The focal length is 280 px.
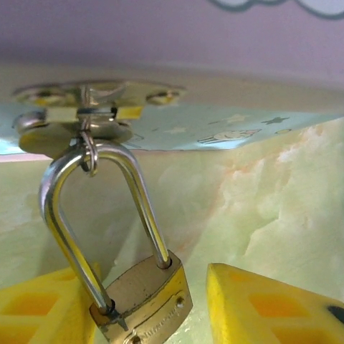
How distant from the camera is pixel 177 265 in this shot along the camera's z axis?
88 mm

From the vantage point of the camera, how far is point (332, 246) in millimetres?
154

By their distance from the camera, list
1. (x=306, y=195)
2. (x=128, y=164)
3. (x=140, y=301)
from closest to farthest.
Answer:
1. (x=128, y=164)
2. (x=140, y=301)
3. (x=306, y=195)

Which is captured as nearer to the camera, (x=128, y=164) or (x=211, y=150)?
(x=128, y=164)

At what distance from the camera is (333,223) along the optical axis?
157 millimetres

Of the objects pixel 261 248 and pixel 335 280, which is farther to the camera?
pixel 335 280

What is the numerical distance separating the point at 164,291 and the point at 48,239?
0.133 feet

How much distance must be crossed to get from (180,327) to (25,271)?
61mm

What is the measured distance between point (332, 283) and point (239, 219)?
68 mm

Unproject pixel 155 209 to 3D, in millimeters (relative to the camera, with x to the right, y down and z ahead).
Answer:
(-6, 14, 108)

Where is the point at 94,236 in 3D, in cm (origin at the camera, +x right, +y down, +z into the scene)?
(-2.7, 2.2, 9.5)

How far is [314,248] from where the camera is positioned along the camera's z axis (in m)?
0.147

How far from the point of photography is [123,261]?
99mm

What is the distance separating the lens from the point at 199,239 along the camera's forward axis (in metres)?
0.116

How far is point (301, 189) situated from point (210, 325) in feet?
0.264

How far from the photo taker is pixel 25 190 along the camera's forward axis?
3.41 inches

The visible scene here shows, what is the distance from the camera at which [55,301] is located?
0.066 metres

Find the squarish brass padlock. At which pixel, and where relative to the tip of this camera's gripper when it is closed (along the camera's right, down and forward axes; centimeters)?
[144, 301], offset (-0.2, 0.9, -1.2)
